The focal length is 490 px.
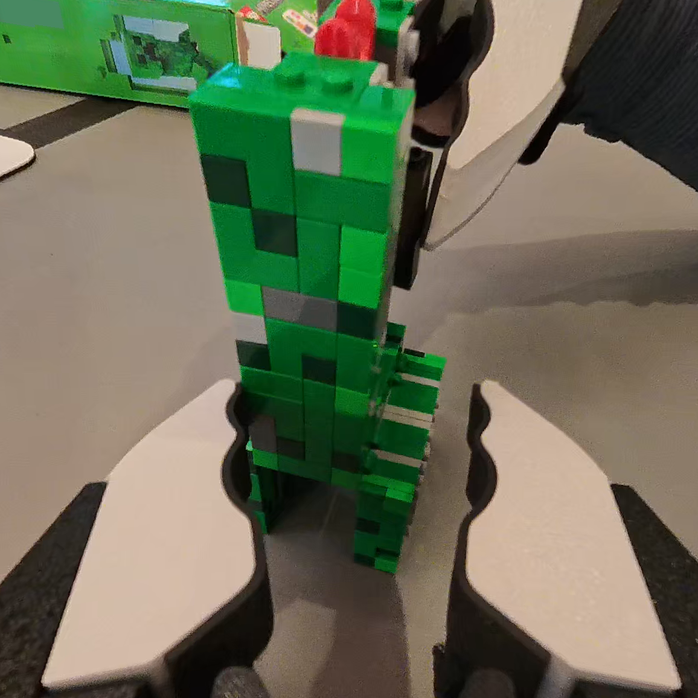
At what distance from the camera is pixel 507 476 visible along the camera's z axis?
8.9 centimetres

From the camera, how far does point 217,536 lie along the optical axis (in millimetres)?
76

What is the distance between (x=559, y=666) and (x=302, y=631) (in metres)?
0.117

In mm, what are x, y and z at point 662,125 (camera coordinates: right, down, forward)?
(150, -103, 246)

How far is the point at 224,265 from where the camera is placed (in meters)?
0.097

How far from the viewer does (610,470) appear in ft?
0.676

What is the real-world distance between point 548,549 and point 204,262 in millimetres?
275

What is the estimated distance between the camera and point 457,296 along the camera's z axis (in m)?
0.295

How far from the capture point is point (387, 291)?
10.5 centimetres

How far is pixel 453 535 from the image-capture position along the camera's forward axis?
0.588 feet

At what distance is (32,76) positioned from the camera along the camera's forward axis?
1.598ft

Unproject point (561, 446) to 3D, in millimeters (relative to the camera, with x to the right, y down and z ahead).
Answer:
(44, 21, 98)

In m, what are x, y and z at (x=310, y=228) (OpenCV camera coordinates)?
(-0.006, -0.020, 0.087)

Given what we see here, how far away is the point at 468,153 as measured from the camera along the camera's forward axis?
0.462ft
